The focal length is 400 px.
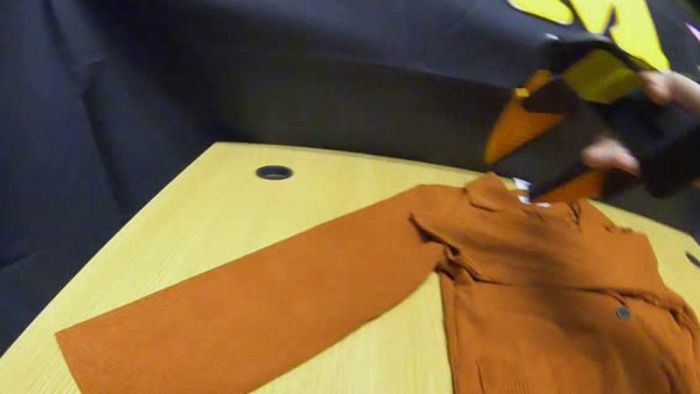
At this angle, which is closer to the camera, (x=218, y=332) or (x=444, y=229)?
(x=218, y=332)

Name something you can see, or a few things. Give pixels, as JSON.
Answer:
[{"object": "rust-orange buttoned garment", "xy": [575, 377]}]

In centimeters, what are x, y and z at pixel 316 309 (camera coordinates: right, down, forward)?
(-2.7, 10.8, 32.5)

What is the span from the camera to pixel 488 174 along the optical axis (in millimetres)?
627

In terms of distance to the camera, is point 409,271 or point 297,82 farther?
point 297,82

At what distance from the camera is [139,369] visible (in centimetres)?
23.0

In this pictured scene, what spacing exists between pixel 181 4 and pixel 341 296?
546 mm

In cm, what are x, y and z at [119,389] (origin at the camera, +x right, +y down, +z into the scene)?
(-15.6, 14.9, 20.9)

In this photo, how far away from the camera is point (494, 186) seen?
601mm

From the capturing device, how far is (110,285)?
325mm

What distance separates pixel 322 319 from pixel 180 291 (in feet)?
0.439

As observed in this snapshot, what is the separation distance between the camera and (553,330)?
340 millimetres

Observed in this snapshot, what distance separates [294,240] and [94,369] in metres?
0.255

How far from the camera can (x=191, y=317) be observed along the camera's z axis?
0.293 m

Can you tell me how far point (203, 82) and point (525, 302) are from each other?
59.8 centimetres

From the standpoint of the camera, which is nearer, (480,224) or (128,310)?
(128,310)

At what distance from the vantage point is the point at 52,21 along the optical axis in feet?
1.476

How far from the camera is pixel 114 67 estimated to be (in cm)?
55.6
